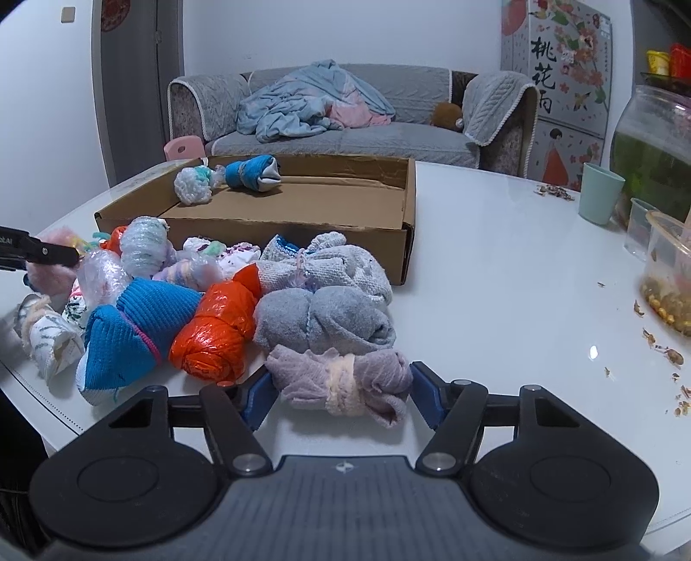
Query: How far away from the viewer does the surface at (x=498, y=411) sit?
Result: 85 mm
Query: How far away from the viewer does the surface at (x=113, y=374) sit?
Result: 133 mm
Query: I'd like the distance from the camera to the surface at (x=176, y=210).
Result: 371 mm
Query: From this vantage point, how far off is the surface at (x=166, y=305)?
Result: 160 mm
